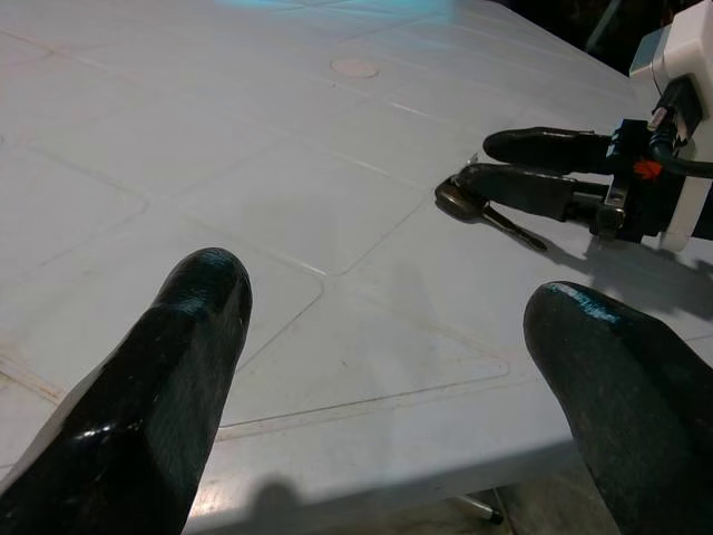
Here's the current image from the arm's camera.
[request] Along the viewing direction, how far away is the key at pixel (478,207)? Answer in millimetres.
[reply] approximately 280 millimetres
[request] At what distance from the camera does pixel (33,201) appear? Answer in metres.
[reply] approximately 0.23 metres
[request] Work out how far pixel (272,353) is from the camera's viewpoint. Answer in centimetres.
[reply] approximately 19 centimetres
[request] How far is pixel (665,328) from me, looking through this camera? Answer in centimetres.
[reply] approximately 7 centimetres
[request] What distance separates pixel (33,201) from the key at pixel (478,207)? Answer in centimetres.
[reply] approximately 25 centimetres
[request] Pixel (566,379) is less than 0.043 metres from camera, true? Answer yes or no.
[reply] no
